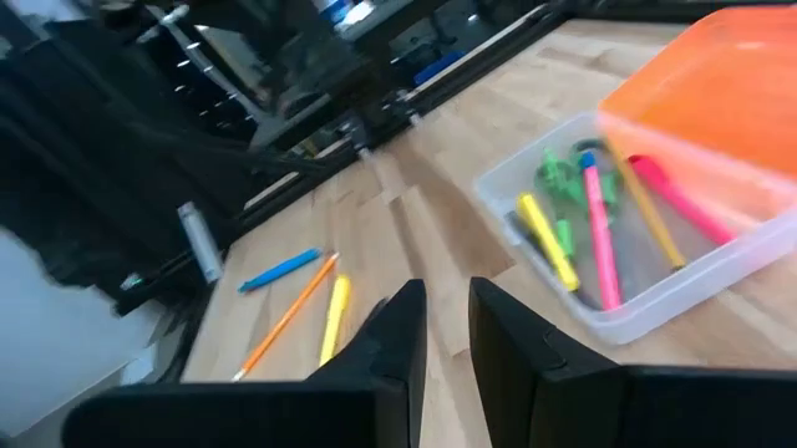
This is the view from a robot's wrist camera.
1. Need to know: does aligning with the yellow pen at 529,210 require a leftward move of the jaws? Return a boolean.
false
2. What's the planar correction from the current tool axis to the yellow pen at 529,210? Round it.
right: 9 centimetres, down: 5 centimetres
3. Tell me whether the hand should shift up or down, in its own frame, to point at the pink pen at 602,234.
down
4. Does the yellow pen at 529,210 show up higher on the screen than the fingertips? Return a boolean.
true
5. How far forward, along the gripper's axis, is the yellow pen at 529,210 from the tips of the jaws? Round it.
about 23 centimetres
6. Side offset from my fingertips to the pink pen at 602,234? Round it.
right: 13 centimetres
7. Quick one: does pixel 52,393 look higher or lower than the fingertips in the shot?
lower
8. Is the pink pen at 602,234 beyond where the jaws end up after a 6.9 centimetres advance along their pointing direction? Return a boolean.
true
